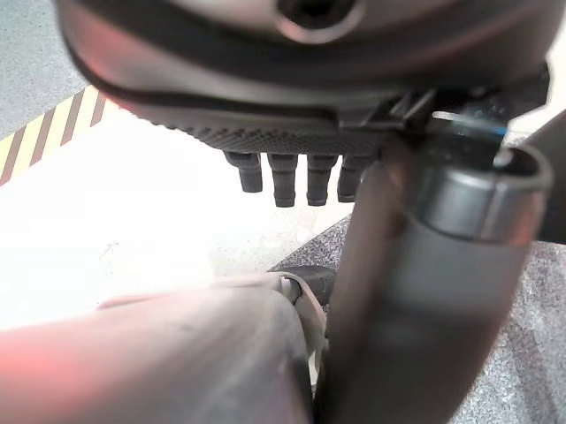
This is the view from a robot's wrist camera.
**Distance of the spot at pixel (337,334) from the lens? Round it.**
about 8 cm

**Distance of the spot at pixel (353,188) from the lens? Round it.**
about 15 cm

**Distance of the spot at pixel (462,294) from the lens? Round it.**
about 6 cm

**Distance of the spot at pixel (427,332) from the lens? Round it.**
about 6 cm

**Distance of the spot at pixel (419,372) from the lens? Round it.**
about 7 cm

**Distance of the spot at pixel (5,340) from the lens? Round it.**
about 6 cm

